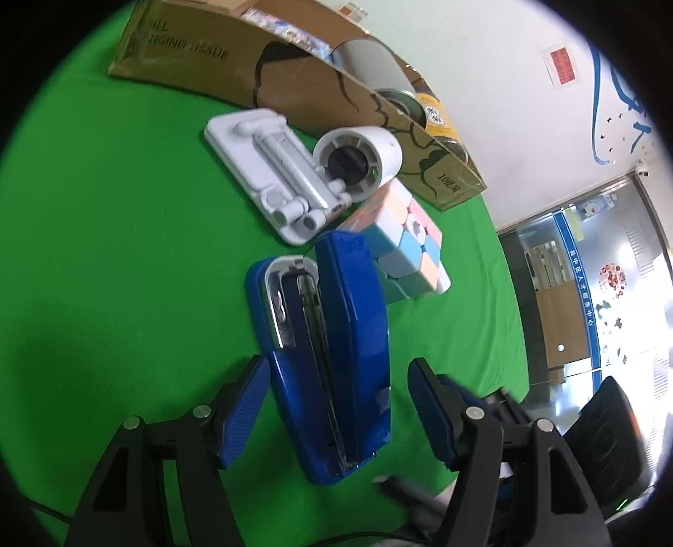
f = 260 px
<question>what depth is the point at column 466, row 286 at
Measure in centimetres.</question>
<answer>30.7 cm</answer>
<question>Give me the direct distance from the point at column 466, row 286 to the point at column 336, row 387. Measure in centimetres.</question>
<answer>25.7 cm</answer>
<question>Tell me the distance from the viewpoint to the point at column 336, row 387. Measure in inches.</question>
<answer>4.7 in</answer>
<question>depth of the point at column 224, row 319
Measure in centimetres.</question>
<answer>10.8 cm</answer>
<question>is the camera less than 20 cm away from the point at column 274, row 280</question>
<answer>Yes</answer>
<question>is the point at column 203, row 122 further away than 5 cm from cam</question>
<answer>Yes</answer>
